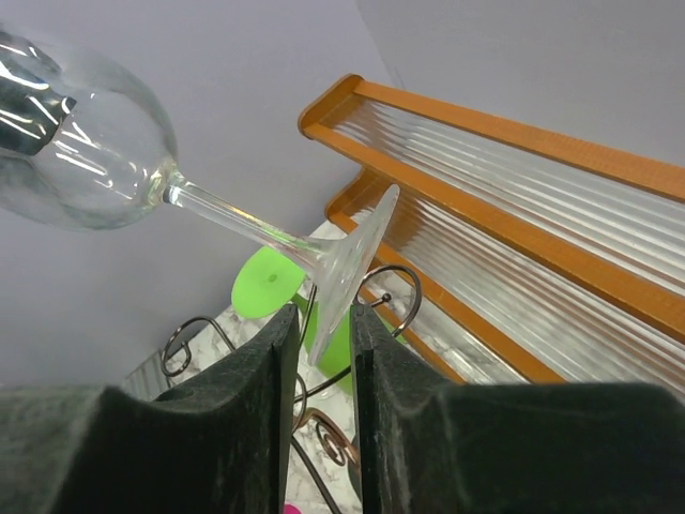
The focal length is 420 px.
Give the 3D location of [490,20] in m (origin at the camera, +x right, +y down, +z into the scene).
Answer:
(0.193, -0.315, 0.552)

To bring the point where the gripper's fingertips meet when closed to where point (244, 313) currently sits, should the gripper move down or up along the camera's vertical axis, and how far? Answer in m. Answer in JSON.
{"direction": "down", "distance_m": 0.023}

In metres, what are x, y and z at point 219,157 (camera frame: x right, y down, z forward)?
(-0.230, -0.186, 0.776)

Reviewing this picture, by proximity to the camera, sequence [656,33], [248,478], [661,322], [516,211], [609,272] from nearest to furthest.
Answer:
1. [248,478]
2. [661,322]
3. [609,272]
4. [516,211]
5. [656,33]

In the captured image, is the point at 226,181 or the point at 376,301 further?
the point at 226,181

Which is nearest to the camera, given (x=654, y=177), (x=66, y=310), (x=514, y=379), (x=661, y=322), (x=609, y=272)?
(x=661, y=322)

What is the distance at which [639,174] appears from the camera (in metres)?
0.28

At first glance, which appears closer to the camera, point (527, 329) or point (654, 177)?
point (654, 177)

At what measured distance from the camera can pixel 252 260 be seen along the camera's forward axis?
358 millimetres

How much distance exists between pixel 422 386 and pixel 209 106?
29.59 inches

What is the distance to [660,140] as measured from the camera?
18.50 inches

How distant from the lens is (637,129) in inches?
19.07

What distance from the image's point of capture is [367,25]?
0.80 metres

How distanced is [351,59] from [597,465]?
2.878 ft

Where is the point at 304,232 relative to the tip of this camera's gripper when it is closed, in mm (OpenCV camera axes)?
(-83, -77, 796)

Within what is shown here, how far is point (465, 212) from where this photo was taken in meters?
0.34

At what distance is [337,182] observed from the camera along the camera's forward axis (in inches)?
36.41

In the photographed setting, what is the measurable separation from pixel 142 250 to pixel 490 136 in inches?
25.96

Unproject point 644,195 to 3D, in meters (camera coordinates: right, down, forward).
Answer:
(0.203, -0.043, 0.282)

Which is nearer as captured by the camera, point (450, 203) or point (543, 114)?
point (450, 203)

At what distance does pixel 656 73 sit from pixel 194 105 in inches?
25.47

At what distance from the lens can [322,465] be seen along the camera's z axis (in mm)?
578

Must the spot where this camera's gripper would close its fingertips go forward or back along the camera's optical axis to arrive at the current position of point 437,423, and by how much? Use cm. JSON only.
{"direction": "back", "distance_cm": 11.6}

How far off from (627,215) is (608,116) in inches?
11.43

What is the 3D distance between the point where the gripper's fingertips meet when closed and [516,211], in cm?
24.2

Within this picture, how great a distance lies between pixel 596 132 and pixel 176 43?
63.0 centimetres

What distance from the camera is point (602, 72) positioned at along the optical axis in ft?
1.54
